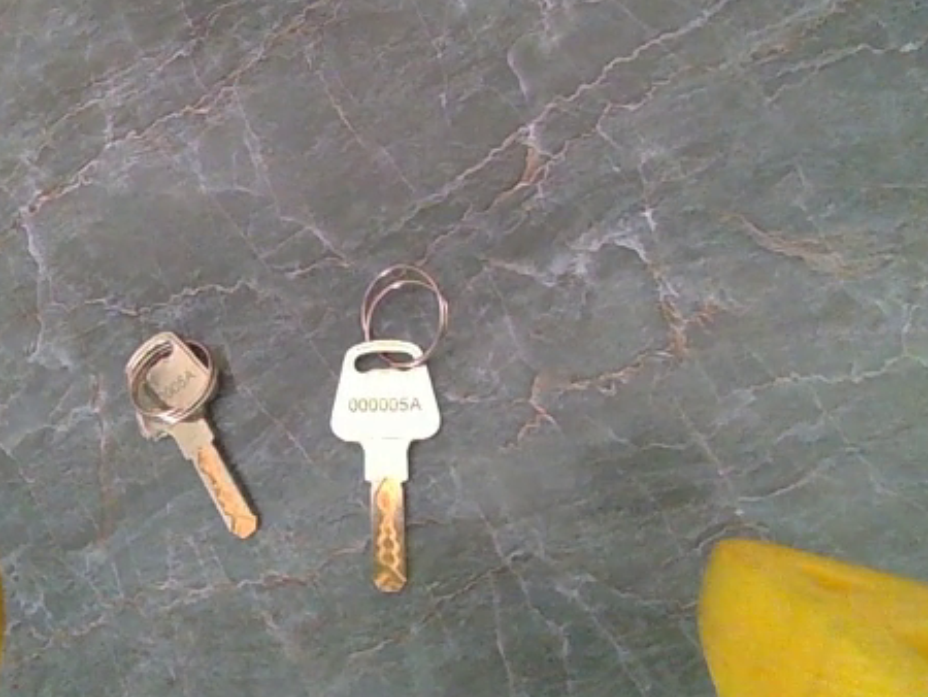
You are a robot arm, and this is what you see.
Operator: Is the big key at (386, 438) within reach for the gripper fingertips if they can only go 0.2m in a straight line? (yes/no)
Robot: Yes
Operator: If the small key at (186, 419) stays put, which way does the big key at (386, 438) go to reach it, right or left?
Robot: Left
